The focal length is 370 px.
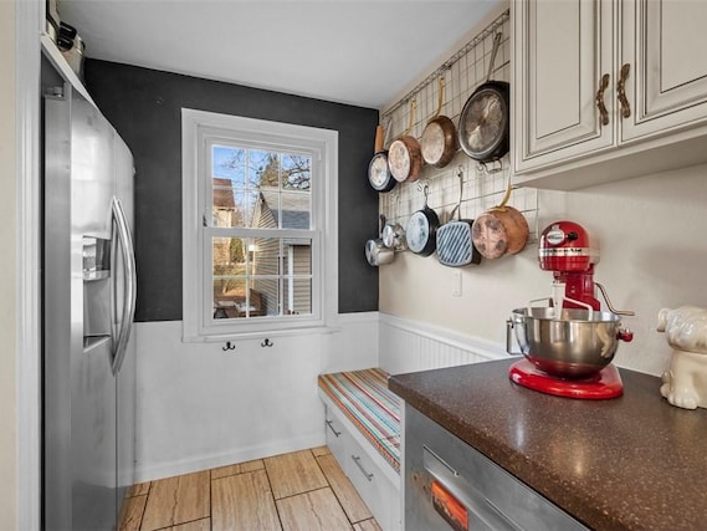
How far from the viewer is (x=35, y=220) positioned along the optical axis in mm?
1114

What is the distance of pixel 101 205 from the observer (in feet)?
4.55

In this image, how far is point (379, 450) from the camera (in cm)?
168

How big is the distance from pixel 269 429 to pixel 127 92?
2.25 m

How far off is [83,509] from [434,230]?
74.0 inches

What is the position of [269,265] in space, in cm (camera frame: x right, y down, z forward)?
(-58, 0, 254)

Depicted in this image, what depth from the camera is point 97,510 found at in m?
1.36

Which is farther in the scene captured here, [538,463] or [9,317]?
[9,317]

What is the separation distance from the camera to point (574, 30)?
0.99 meters

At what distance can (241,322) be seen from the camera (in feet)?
7.97

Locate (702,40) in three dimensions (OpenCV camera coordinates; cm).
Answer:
(71, -46, 75)

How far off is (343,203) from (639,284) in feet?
6.09

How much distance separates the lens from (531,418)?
2.72 feet

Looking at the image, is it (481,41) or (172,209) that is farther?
(172,209)

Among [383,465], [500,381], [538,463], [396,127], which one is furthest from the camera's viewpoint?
[396,127]

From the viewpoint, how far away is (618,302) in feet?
3.99

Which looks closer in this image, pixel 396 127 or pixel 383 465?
pixel 383 465

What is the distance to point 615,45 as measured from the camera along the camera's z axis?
35.0 inches

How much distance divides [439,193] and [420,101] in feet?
2.06

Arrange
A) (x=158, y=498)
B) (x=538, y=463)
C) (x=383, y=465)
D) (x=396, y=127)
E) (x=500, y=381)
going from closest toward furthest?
(x=538, y=463), (x=500, y=381), (x=383, y=465), (x=158, y=498), (x=396, y=127)

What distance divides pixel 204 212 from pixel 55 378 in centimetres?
139

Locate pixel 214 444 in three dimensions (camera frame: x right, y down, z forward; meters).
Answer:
(-0.88, 1.13, 2.33)

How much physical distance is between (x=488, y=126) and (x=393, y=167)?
2.56 feet
